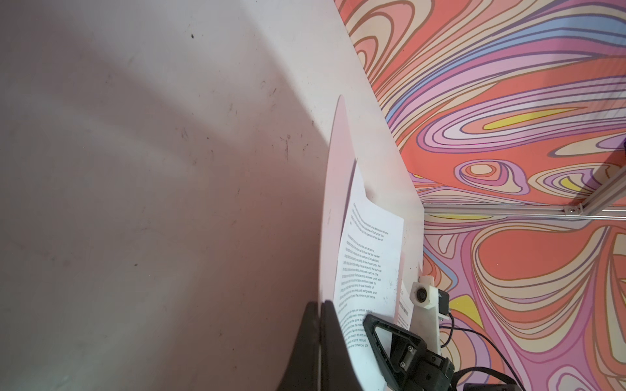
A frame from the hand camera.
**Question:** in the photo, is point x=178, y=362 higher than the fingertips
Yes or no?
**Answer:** no

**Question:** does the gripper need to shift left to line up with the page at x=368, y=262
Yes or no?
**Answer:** no

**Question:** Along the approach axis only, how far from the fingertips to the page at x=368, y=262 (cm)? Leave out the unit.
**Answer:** 14.6

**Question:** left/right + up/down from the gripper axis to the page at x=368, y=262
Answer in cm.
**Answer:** right: 6.9 / down: 10.9

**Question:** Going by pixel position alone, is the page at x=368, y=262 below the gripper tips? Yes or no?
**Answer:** no

